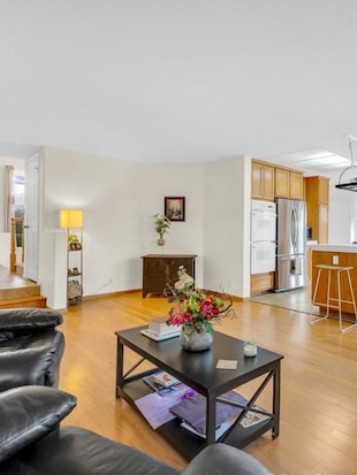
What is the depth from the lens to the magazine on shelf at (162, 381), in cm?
219.5
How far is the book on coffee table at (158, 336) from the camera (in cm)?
212.1
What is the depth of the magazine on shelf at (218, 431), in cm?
175.1
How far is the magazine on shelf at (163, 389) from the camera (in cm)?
211.3
